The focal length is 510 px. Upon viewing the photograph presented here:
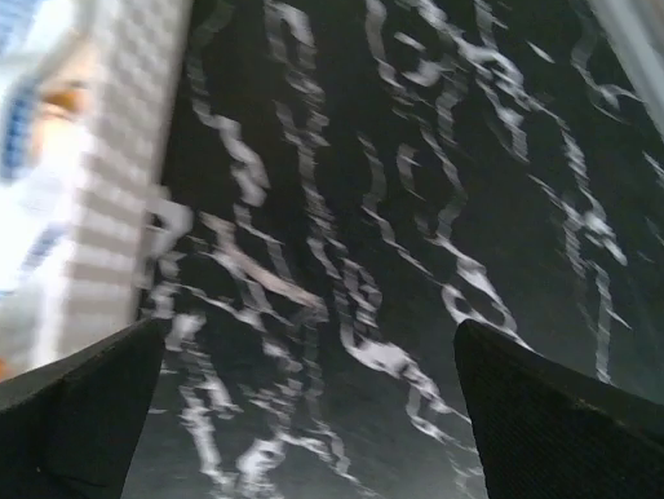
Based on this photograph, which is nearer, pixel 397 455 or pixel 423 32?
pixel 397 455

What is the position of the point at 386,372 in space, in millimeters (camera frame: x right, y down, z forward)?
(28, 62, 254)

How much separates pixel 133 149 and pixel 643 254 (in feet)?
0.844

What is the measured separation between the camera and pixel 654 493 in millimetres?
63

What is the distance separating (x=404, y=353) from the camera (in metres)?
0.255

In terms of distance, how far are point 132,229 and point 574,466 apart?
0.227 meters

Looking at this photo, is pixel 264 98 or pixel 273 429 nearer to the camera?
pixel 273 429

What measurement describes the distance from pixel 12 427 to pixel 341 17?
0.875 ft

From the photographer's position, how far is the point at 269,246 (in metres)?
0.267

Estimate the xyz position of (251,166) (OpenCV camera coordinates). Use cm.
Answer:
(-4.4, -4.5, 27.4)

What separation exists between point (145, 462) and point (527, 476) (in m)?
0.215

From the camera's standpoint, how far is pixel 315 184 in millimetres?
271

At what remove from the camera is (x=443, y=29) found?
0.917 ft

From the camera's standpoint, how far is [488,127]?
0.886 ft

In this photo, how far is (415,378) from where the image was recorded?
9.97 inches

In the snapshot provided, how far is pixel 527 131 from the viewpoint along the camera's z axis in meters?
0.269

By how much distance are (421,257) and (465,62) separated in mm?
109

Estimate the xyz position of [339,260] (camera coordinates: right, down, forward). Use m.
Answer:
(0.004, 0.006, 0.264)

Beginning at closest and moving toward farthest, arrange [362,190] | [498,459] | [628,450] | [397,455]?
[628,450], [498,459], [397,455], [362,190]

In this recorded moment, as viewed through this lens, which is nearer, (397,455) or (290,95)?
(397,455)

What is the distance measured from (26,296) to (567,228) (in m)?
0.274

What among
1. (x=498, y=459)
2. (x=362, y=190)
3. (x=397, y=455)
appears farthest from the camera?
(x=362, y=190)

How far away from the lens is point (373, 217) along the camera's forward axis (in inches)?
10.48
